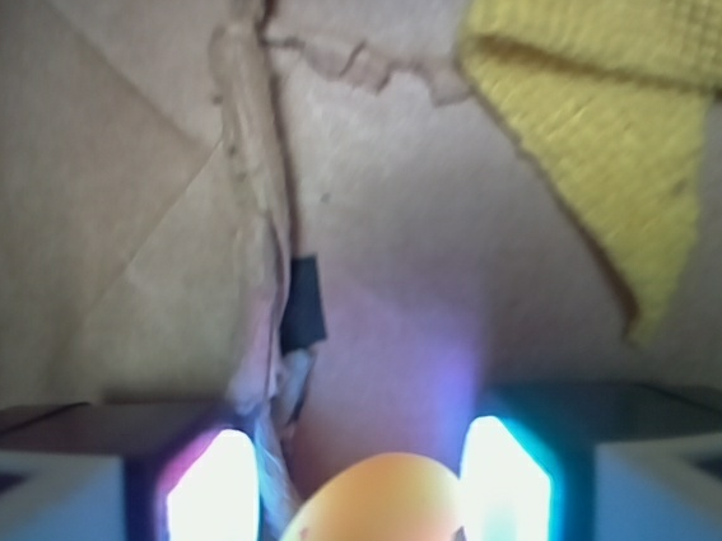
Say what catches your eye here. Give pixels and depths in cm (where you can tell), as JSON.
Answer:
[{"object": "yellow cloth", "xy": [610, 108], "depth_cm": 6.7}, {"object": "yellow duck", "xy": [376, 517]}]

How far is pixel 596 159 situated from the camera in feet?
0.223

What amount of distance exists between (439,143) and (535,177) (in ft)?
0.054

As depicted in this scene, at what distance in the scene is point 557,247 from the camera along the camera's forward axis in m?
0.070

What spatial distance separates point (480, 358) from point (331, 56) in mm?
56

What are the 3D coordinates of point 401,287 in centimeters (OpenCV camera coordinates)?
(0.7, 0.3, 7.1)

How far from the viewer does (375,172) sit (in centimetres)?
7.1

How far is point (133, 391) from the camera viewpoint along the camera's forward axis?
0.254ft

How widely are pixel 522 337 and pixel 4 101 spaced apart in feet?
0.340

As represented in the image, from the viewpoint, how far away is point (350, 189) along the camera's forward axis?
7.1 centimetres

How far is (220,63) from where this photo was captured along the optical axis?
69mm

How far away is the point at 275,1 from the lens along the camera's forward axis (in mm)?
69

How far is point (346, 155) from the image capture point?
0.071 metres

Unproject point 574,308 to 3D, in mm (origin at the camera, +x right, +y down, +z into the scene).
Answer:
(35, 6, 70)
